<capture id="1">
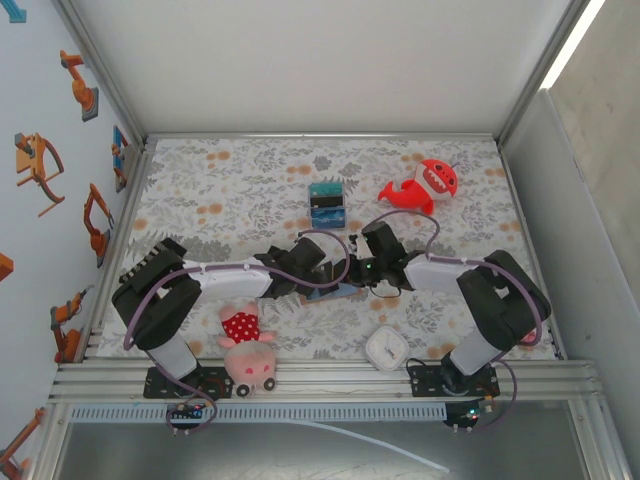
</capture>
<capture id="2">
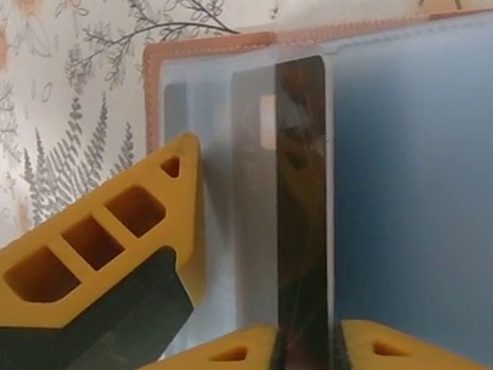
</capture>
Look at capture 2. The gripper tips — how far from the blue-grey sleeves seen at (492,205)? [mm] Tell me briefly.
38 mm, roughly.
